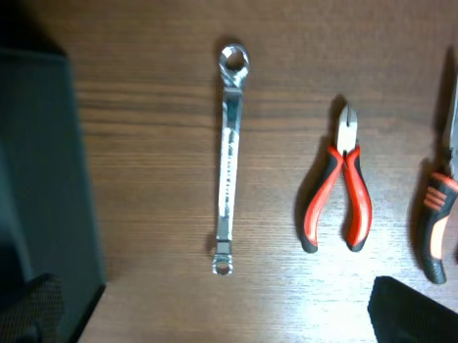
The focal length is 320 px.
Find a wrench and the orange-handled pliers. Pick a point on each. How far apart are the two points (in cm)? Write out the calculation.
Wrench: pixel (234, 76), depth ~ 20.4 cm
Orange-handled pliers: pixel (343, 158), depth ~ 21.9 cm
Difference across the image ~ 9.2 cm
Depth difference = 21.9 - 20.4 = 1.5 cm
Straight-line distance = sqrt(difference across the image**2 + depth difference**2) = sqrt(9.2**2 + 1.5**2) = 9.3 cm
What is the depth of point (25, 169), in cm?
16.5
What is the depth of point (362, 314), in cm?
27.4
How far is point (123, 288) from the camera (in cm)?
26.8
